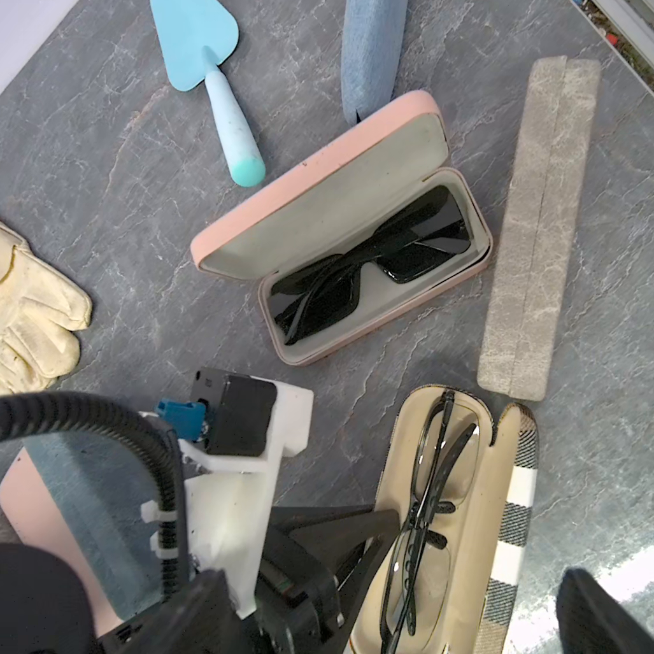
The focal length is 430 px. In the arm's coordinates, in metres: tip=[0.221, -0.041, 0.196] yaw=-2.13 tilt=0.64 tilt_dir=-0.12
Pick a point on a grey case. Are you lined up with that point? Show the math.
Grey case: at (533, 227)
Spot straight below the gripper: (471, 480)
Gap right in the image ≈ 0.036 m
Gap up in the image ≈ 0.120 m
Image right, in the arm's axes = (cos(yaw), sin(yaw)) = (cos(-2.13), sin(-2.13)) = (-0.531, -0.848)
Image up, in the arm's axes = (-sin(yaw), cos(yaw)) = (0.848, -0.531)
Move = gap right * image right + gap up * image up = 0.036 * (-0.531, -0.848) + 0.120 * (0.848, -0.531) = (0.083, -0.094) m
Goal = tip + move = (0.221, -0.041) + (0.083, -0.094) = (0.304, -0.135) m
Length of the move = sqrt(0.083^2 + (-0.094)^2) = 0.125 m
Lined up (within 0.02 m)? 0.125 >= 0.02, so no
